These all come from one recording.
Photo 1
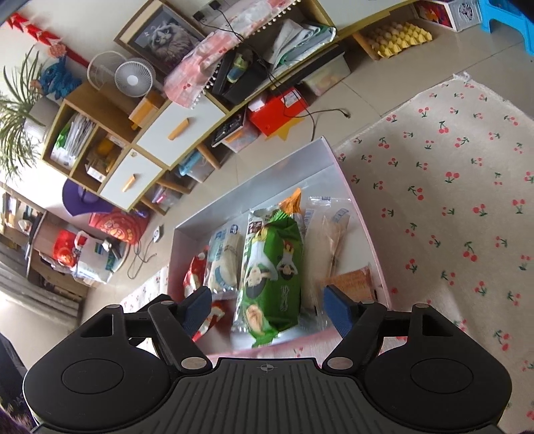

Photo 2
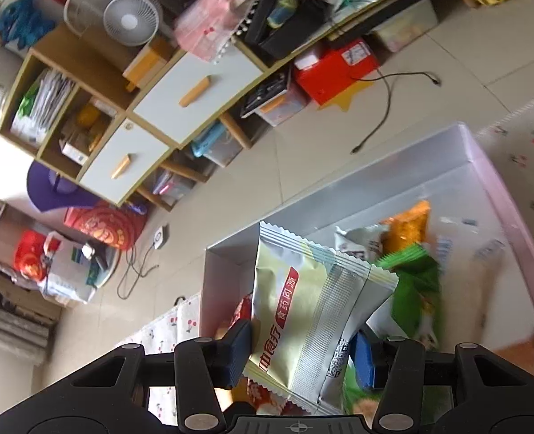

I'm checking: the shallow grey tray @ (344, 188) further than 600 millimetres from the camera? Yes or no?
no
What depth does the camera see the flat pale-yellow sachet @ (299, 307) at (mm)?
The distance from the camera to the flat pale-yellow sachet @ (299, 307) is 114 millimetres.
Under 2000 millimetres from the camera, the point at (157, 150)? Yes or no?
yes
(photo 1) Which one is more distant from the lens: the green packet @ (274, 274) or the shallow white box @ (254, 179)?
When the green packet @ (274, 274) and the shallow white box @ (254, 179) are compared by camera distance, the farther is the shallow white box.
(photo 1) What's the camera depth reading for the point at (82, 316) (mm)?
Seen from the camera, the point at (82, 316) lies at a depth of 1794 millimetres.
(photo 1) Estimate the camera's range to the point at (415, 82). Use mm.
In camera coordinates, the point at (415, 82) has a depth of 638 millimetres.
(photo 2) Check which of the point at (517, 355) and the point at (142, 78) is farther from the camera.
Of the two, the point at (517, 355) and the point at (142, 78), the farther is the point at (142, 78).
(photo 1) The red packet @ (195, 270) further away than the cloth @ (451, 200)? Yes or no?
yes
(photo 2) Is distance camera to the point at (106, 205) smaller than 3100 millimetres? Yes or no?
yes
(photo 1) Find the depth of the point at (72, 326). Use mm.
The point at (72, 326) appears at a camera distance of 1723 millimetres.
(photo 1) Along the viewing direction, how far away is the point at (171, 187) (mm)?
The distance from the camera to the point at (171, 187) is 1168 millimetres.
